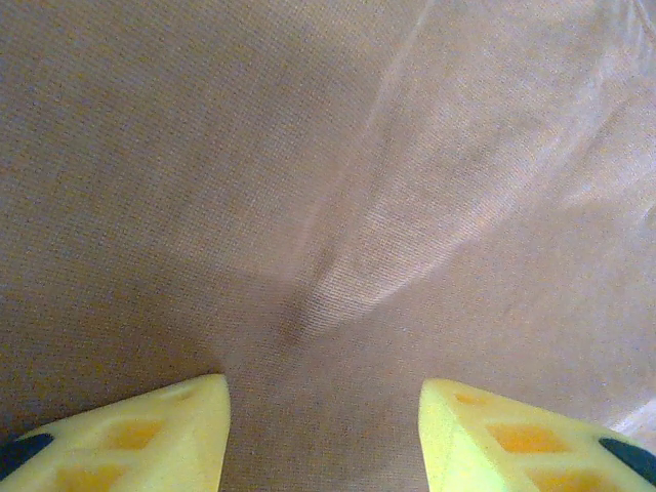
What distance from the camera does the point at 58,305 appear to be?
0.234 ft

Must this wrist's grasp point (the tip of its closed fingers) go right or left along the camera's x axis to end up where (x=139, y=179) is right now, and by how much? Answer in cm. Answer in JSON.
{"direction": "left", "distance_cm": 3.4}

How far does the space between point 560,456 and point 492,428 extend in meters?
0.012

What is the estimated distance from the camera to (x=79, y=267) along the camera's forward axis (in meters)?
0.072

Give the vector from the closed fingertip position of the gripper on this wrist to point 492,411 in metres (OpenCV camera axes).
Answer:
(0.031, -0.004, -0.020)

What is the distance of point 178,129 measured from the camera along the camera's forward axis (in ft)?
0.248

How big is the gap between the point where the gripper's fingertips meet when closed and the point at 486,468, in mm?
42

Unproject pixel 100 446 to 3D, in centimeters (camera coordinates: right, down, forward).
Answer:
(-3.7, 3.3, 6.6)

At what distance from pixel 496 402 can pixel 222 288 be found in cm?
5.9

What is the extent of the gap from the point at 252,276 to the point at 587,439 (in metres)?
0.068

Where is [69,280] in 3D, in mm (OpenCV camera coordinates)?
(-45, 6, 71)

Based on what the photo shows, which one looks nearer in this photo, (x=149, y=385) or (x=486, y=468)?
(x=486, y=468)

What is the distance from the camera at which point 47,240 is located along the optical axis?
69 mm

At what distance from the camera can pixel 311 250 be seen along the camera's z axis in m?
0.095

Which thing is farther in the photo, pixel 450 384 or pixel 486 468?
pixel 450 384

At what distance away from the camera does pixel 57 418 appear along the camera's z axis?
0.075 meters

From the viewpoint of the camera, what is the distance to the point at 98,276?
0.241ft

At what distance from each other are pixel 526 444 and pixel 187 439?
60 mm

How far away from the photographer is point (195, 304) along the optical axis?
0.275ft

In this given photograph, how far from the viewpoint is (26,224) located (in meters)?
0.067

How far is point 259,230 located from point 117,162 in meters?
0.031

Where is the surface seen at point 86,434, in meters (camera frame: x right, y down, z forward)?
(-0.039, 0.030, 0.065)
